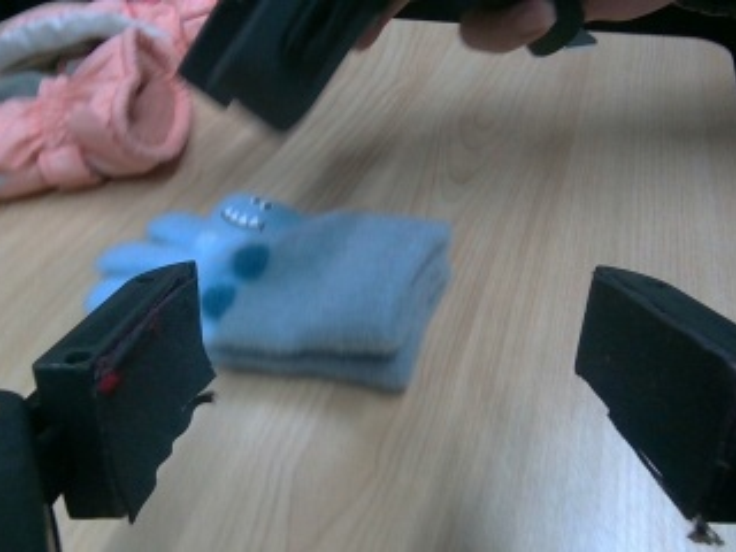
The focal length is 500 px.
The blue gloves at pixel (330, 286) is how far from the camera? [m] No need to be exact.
Depth: 0.16 m.
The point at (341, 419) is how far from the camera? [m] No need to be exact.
Depth: 0.16 m.
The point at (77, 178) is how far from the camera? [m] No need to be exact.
Depth: 0.24 m.
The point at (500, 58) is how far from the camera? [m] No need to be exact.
Depth: 0.33 m.
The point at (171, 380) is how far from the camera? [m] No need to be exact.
Depth: 0.08 m.
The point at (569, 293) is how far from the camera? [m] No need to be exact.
Depth: 0.19 m.
